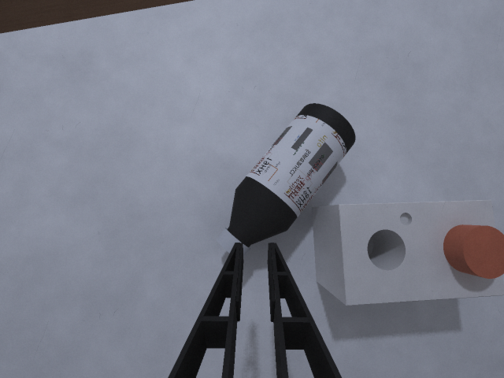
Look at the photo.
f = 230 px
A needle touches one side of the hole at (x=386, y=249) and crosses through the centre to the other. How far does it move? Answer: 3.2 cm
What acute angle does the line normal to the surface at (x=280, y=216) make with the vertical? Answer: 28 deg
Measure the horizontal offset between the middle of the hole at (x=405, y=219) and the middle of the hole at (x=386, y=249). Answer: 3.0 cm
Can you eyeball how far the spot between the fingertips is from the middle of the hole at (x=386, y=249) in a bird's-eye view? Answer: 10.8 cm
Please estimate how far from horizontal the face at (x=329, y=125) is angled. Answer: 3 deg
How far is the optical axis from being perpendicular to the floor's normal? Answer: 82 deg
